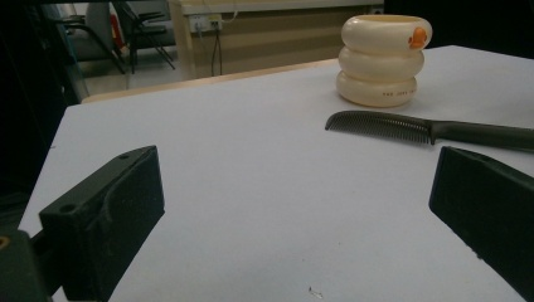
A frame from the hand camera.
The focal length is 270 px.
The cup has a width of 9.9 centimeters.
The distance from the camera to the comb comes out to 30.2 centimeters.
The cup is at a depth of 30.0 centimeters.
